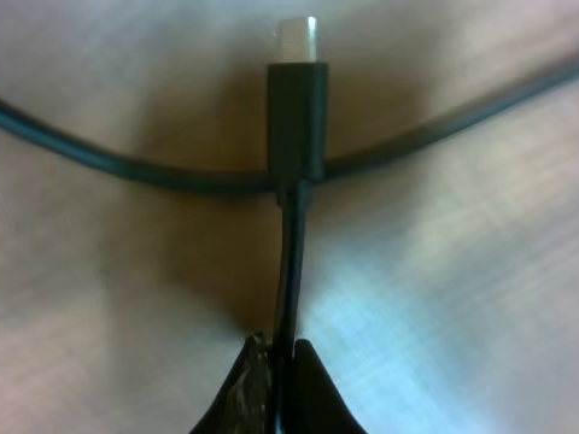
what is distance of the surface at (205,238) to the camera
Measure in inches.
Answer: About 3.6 in.
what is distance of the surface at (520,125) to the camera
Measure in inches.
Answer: About 3.4 in.
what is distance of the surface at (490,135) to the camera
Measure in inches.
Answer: About 3.4 in.
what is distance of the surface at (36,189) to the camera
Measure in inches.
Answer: About 3.4 in.
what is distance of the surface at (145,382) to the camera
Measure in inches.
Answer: About 4.2 in.
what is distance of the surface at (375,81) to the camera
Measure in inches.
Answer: About 3.2 in.
